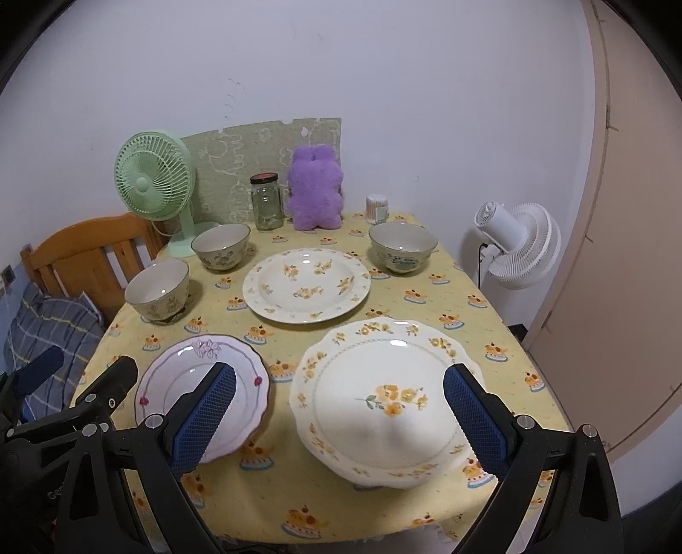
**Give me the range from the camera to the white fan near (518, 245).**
~24.7 inches.

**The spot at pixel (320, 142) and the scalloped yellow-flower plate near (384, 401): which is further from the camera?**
The spot at pixel (320, 142).

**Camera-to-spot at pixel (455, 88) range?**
~21.0 inches.

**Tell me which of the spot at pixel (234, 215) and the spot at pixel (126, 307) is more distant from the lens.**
The spot at pixel (234, 215).

